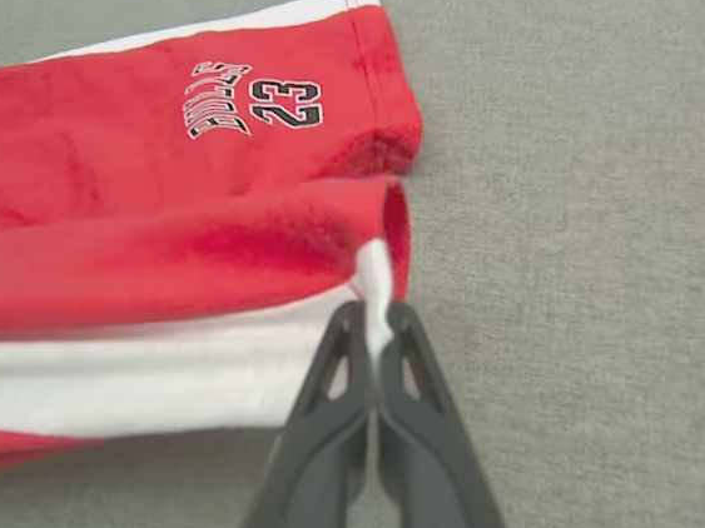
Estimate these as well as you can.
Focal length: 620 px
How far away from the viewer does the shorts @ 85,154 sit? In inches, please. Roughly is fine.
10 inches
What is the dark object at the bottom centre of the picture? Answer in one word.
Gripper
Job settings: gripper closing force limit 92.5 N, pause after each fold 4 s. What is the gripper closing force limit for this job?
The gripper closing force limit is 92.5 N.
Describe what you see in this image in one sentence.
A dark two-fingered gripper is pinching the edge of a red and white garment with printed lettering and a number, lying on a grey woven surface.
